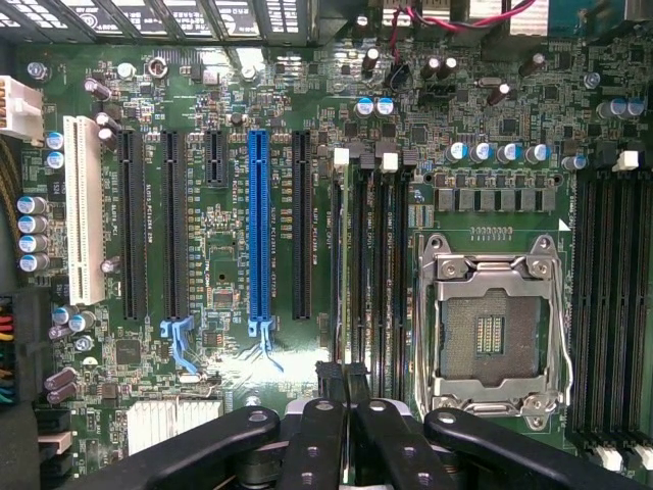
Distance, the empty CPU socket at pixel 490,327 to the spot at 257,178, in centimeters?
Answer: Estimated: 13.9 centimeters.
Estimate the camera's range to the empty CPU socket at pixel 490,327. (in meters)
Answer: Estimated at 0.205 meters.
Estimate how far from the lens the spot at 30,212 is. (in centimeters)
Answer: About 18.8 centimeters from the camera.
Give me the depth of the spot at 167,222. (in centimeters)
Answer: Its depth is about 19.6 centimeters.
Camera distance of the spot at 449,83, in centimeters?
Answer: 19.7 centimeters from the camera.
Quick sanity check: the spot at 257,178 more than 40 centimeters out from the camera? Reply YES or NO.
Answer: NO
